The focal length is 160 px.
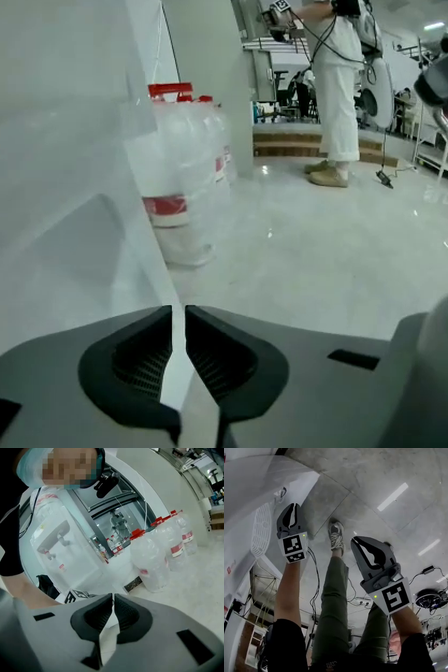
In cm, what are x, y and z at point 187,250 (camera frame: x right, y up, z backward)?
(-11.1, -8.4, -49.0)

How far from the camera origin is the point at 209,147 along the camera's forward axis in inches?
16.89

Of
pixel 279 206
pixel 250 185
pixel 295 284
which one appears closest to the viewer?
pixel 295 284

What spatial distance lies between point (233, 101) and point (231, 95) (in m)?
0.045

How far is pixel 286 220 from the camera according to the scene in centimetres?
71.6

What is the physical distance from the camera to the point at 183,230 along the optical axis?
45.4cm

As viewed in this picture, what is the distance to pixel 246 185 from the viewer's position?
1.098 m

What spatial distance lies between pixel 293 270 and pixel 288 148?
1748mm

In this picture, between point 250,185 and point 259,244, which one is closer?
point 259,244

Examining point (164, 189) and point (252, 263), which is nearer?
point (164, 189)

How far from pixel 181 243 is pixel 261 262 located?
0.258 m

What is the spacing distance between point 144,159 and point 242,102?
955 millimetres

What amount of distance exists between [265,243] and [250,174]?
0.782 meters

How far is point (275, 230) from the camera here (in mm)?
658

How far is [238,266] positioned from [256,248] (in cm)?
10.8

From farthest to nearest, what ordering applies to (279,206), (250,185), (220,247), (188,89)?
(250,185)
(279,206)
(220,247)
(188,89)

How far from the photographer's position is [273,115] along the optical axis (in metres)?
2.972

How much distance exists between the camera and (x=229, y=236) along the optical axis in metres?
0.634

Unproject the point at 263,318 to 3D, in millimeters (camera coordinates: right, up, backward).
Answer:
(102, -219, -359)

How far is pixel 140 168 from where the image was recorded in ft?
1.139

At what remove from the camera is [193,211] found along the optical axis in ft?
1.445

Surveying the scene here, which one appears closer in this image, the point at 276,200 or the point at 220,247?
the point at 220,247

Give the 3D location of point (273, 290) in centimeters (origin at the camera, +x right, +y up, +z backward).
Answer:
(13.8, -17.5, -42.7)
